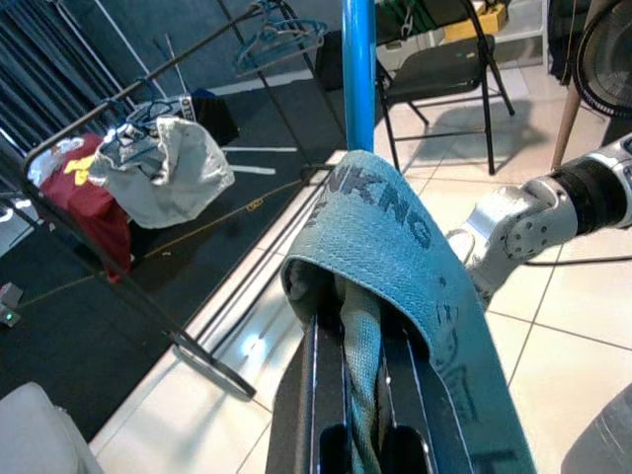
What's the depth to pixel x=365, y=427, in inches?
2.7 in
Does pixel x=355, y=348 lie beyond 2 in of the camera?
yes
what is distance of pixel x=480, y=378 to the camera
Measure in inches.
5.0 in
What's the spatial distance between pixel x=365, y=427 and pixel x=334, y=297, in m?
0.029 m
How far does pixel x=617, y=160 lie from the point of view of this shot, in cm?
33.0 cm
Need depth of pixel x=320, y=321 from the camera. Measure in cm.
8.3 cm
